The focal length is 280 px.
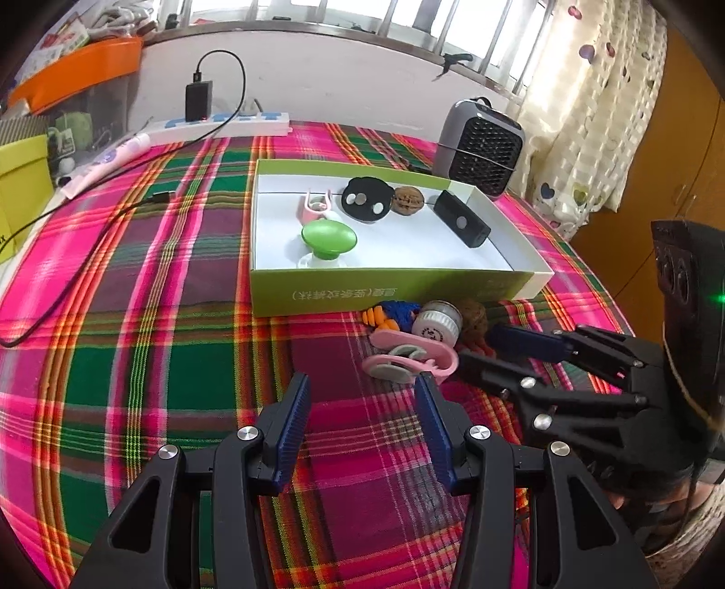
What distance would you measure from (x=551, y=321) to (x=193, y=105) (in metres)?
0.543

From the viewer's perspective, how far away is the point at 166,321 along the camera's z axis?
0.132 metres

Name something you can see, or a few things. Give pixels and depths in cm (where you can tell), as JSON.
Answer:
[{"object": "cable", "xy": [75, 277]}, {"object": "green box", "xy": [389, 290], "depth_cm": 15.8}, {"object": "pink clip", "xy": [316, 206]}, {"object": "white jar", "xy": [437, 319], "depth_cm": 14.8}, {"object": "walnut", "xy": [408, 200], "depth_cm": 24.4}, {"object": "black block", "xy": [461, 224], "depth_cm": 25.4}]

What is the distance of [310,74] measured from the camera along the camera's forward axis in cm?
41.7

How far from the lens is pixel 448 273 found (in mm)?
162

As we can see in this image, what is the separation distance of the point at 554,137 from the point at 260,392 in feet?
2.920

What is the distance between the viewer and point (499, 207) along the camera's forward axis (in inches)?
14.61

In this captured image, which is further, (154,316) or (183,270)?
(183,270)

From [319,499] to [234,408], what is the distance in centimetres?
5.7

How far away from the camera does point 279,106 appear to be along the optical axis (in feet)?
1.485

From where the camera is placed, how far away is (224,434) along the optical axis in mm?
106

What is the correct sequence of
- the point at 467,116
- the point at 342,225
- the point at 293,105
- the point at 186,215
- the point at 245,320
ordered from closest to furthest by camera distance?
the point at 245,320 < the point at 342,225 < the point at 186,215 < the point at 467,116 < the point at 293,105

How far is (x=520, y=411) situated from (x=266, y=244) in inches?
7.31

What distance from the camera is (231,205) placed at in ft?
0.694

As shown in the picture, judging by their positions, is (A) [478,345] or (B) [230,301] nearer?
(B) [230,301]

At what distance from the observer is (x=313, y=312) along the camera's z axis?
158 millimetres

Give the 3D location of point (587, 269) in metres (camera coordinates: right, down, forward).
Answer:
(0.361, -0.062, 0.339)

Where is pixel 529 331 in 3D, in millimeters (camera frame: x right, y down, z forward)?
(108, 15, 157)
